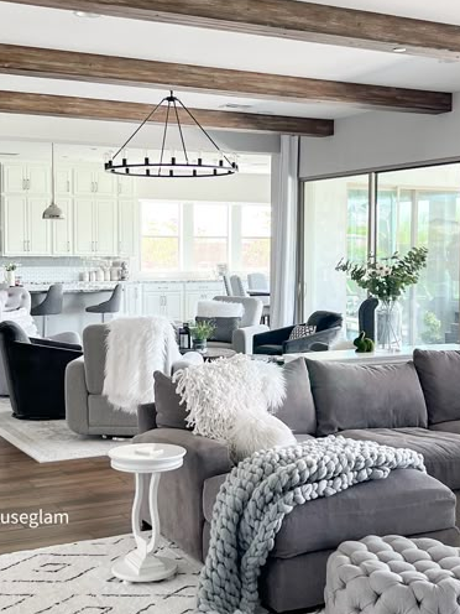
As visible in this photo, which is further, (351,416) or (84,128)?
(84,128)

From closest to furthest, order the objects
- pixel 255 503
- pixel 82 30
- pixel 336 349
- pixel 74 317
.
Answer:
pixel 255 503 < pixel 82 30 < pixel 336 349 < pixel 74 317

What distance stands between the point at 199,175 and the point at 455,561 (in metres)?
4.72

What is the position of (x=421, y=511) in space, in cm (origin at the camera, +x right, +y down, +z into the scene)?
(77, 82, 368)

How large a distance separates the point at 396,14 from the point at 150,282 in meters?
8.30

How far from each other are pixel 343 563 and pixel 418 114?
6237 mm

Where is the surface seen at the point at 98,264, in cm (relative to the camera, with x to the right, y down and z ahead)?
(-197, -64, 1382)

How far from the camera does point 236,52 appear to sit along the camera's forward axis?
6.73 m

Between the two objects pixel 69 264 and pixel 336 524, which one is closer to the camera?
pixel 336 524

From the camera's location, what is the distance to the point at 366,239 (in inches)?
385

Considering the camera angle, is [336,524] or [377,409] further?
[377,409]

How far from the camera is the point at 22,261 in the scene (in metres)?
13.6

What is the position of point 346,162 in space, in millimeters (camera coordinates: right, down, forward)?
(1257, -1550, 9844)

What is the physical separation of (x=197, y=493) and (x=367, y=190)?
637 centimetres

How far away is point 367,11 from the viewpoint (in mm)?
5461

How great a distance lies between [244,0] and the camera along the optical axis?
5.09 meters

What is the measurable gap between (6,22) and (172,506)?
3402mm

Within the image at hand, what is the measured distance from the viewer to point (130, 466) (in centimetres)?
364

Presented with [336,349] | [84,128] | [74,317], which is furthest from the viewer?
[74,317]

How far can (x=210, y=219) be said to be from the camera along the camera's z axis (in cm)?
1486

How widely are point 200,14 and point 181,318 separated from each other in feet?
29.1

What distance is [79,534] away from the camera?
446 centimetres

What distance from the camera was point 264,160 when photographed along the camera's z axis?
1338 cm
